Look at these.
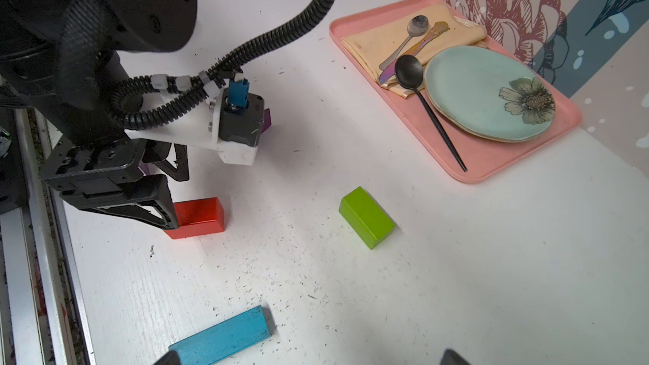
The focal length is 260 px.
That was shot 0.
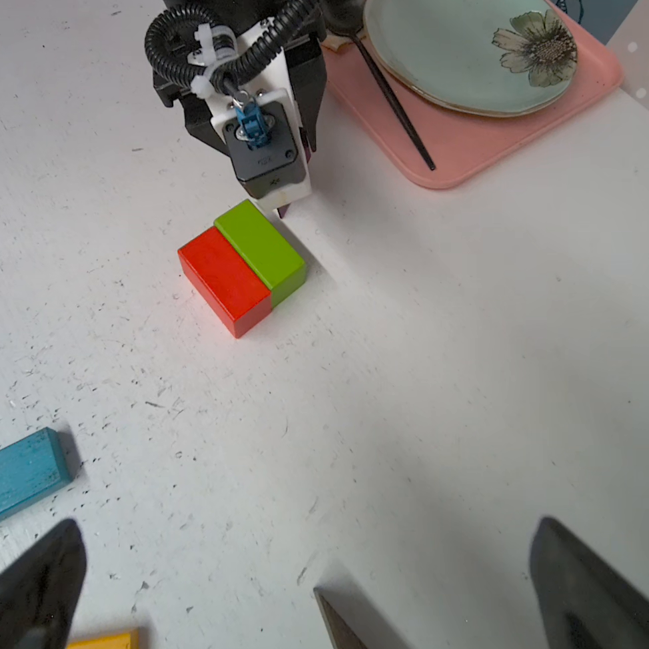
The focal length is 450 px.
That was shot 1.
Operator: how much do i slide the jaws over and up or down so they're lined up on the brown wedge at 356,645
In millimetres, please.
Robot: 20 right and 139 down
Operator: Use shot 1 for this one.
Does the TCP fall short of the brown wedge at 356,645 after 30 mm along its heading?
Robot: yep
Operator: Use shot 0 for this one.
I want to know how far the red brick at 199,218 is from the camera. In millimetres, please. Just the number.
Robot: 281
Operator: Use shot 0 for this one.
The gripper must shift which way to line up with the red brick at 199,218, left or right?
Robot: left
